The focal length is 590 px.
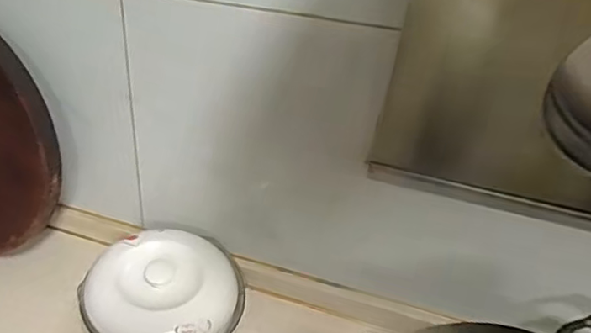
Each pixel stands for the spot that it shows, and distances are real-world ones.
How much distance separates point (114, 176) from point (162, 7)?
0.279 metres

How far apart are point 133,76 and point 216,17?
13.5cm

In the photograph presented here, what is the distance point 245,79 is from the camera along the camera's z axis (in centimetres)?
74.1

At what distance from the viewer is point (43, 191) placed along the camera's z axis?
754 millimetres

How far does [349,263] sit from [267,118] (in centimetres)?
23.6

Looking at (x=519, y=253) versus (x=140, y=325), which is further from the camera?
(x=519, y=253)

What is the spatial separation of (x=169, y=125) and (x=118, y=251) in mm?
184

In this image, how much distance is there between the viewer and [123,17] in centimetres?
68.9

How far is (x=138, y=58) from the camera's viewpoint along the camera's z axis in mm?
727

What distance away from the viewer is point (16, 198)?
0.755m

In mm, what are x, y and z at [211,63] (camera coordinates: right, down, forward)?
(-106, -125, 729)

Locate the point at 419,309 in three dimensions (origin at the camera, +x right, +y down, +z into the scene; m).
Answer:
(0.160, 0.193, 0.836)

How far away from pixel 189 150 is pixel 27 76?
232 millimetres

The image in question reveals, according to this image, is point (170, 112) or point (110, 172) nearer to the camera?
point (170, 112)

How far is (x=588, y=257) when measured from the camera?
0.771 m

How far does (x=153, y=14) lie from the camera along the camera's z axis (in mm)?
690

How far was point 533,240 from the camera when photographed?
785mm

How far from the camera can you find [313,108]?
75.5 cm

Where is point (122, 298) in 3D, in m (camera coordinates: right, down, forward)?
(-0.222, 0.168, 0.723)

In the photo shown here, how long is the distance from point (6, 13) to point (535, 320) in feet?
2.518
